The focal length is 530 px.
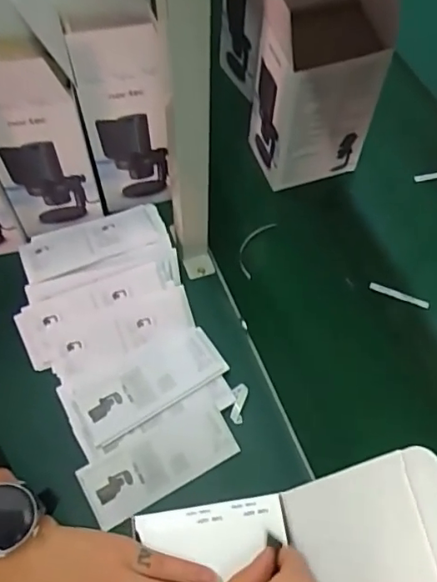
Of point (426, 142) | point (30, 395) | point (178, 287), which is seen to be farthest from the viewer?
point (426, 142)

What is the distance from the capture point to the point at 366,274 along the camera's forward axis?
2.586ft

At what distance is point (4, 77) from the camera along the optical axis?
0.56 m

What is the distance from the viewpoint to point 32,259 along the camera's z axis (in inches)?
28.22

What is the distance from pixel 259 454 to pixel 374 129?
0.56 metres

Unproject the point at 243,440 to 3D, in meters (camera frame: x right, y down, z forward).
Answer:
(0.032, 0.187, 0.657)

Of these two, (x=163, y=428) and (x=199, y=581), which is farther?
(x=163, y=428)

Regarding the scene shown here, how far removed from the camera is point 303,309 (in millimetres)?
773

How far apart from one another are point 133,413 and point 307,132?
464mm

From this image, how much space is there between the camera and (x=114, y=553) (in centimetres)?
36.9

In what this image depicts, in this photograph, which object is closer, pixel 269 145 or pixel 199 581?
pixel 199 581

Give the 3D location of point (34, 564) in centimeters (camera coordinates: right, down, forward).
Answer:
(-12.4, 18.5, 36.0)

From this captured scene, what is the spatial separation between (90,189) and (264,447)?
0.42 meters

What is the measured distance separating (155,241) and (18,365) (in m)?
0.28

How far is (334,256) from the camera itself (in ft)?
2.66

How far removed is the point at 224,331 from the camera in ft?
2.42

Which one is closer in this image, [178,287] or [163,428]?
[163,428]

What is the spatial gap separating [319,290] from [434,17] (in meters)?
0.54

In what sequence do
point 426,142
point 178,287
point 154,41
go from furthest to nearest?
point 426,142 > point 178,287 > point 154,41

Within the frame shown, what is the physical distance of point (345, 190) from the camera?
87.0 cm

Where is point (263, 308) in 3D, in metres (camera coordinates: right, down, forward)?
(0.066, 0.026, 0.775)

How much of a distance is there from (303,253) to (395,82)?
34.3 centimetres

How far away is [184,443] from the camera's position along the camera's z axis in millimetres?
640
